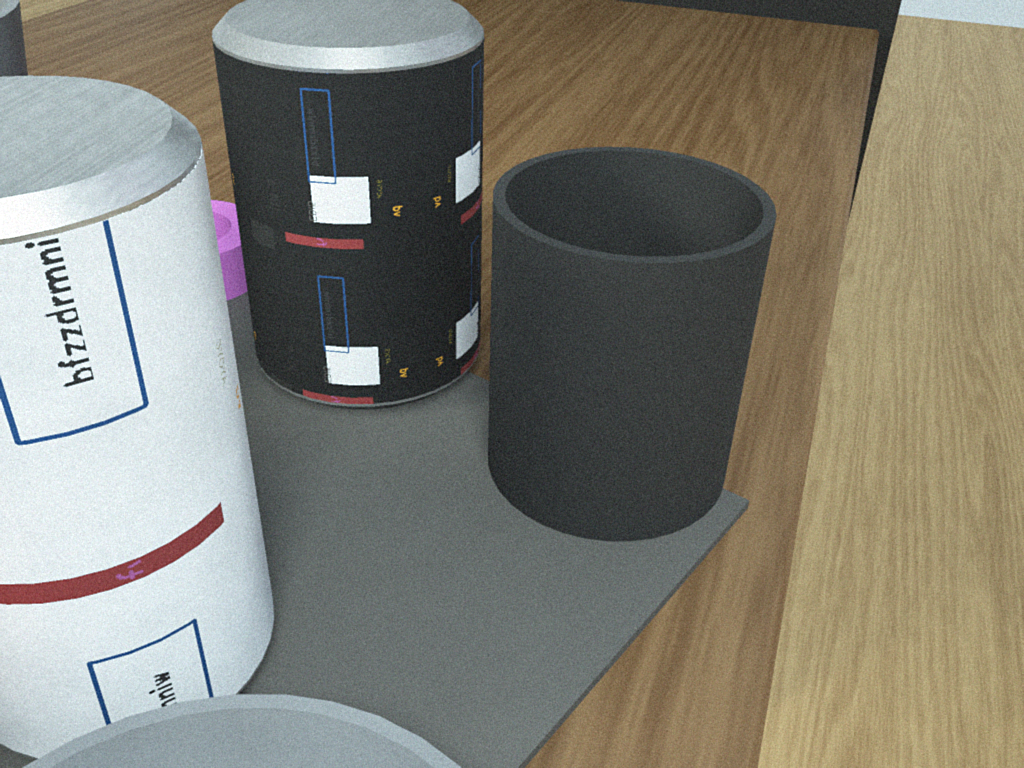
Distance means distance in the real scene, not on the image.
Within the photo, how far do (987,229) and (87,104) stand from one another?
2.542 metres

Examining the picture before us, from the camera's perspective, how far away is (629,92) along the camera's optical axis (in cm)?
57.9

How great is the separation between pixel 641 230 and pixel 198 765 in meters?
0.179

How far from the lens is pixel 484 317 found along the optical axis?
0.359 metres

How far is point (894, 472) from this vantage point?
158.9cm

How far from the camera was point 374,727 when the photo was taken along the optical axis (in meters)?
0.173

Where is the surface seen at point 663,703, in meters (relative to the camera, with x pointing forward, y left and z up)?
(0.220, -0.034, -0.072)

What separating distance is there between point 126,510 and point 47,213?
0.054 meters

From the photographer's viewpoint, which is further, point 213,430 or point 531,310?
point 531,310

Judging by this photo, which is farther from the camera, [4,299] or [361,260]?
[361,260]

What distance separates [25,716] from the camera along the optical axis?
18.8cm

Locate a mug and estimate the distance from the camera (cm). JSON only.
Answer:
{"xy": [620, 335], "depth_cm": 22.3}

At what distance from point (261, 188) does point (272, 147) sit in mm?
14

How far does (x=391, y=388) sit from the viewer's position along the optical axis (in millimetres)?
297

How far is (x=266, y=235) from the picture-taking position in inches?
10.81

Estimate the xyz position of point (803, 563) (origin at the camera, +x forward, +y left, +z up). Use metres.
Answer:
(1.411, -0.419, -0.258)

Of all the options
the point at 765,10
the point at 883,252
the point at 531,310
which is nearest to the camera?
the point at 531,310

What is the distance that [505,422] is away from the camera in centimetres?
25.8
